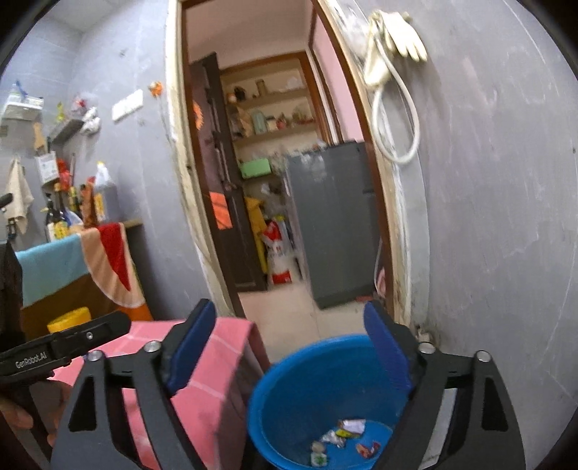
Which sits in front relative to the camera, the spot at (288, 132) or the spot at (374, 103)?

spot at (374, 103)

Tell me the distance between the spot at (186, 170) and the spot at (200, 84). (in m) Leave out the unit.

1.217

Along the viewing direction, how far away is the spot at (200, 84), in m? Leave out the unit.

1.326

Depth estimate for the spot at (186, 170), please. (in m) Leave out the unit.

0.693

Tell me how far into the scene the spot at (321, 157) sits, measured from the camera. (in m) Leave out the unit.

1.029

